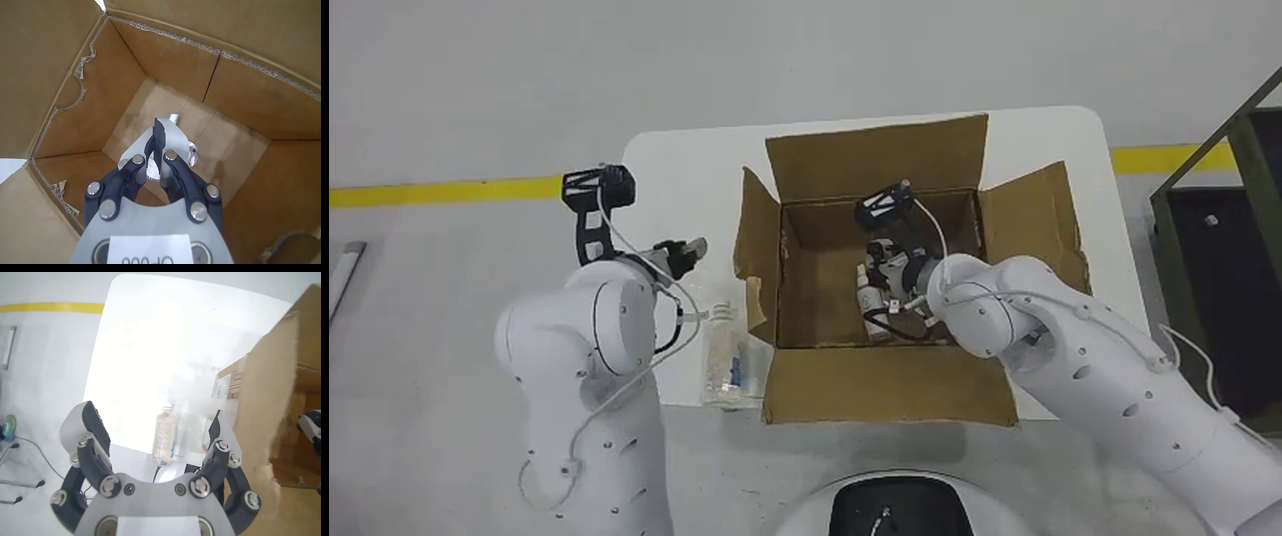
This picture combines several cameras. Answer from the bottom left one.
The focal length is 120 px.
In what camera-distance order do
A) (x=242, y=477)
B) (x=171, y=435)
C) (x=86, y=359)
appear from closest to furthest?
(x=242, y=477) < (x=171, y=435) < (x=86, y=359)

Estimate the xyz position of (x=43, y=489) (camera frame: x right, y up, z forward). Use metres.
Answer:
(-1.132, -0.848, 1.094)

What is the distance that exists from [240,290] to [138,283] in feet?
1.112

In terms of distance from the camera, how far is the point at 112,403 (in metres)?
0.401

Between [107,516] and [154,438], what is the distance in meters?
0.326

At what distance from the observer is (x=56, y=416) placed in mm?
1073

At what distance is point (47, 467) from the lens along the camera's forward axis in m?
1.088

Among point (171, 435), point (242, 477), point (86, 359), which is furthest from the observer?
point (86, 359)

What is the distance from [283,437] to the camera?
0.345 m

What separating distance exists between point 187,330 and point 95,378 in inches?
13.50

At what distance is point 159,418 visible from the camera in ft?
1.174

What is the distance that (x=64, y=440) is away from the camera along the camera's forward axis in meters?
0.081

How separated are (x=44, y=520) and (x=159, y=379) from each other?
189.8 centimetres

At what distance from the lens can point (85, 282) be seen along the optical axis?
3.400 ft

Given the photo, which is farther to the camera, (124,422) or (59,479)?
(59,479)

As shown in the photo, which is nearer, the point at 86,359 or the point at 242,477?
the point at 242,477

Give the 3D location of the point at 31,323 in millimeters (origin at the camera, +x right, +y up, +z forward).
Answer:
(-1283, 853, 1094)

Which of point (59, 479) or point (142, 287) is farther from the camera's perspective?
point (59, 479)

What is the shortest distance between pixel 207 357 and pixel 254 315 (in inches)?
8.11

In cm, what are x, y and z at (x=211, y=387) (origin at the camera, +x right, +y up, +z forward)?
(17.1, 5.6, 37.0)

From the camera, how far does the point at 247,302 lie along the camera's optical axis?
13.77 inches

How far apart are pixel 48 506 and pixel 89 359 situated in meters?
1.524

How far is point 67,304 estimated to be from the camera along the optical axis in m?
1.055
